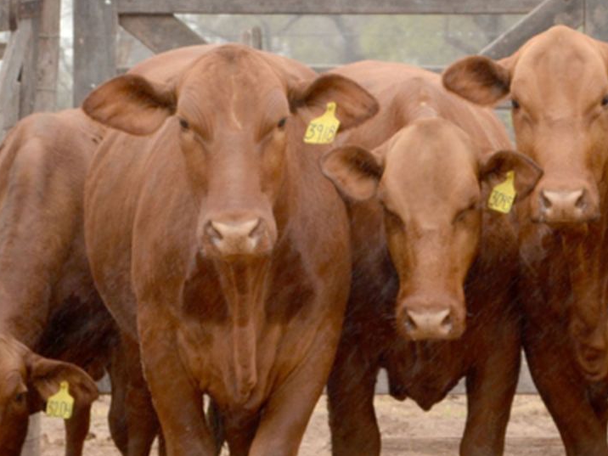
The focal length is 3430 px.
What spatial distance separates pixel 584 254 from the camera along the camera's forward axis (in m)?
12.4

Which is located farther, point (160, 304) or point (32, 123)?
point (32, 123)

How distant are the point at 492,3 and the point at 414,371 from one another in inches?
147

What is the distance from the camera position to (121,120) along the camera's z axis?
38.7 ft

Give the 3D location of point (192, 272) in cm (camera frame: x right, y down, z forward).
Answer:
(-37, 15, 1147)

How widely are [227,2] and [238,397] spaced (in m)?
4.71

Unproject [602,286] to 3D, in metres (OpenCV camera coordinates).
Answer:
(1.09, 0.21, 12.54)

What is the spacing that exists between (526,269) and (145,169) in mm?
1502

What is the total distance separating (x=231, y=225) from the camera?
10.6 metres

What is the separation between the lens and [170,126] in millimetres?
12529

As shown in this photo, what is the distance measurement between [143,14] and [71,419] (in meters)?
2.38

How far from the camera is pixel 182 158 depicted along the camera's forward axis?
38.8ft

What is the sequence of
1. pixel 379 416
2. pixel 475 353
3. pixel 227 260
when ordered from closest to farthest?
pixel 227 260 → pixel 475 353 → pixel 379 416

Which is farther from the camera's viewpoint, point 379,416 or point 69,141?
point 379,416

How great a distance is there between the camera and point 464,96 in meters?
12.5

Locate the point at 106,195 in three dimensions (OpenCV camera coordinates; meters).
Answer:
(-0.76, -0.12, 13.25)

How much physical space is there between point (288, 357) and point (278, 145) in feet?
2.56

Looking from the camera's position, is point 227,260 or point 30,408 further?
point 30,408

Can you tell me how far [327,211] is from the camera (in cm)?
1198

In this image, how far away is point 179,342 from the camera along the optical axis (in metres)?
11.7

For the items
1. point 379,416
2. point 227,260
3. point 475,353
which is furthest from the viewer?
point 379,416

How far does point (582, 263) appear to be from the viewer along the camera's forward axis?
1243 centimetres

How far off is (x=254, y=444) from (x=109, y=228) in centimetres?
168
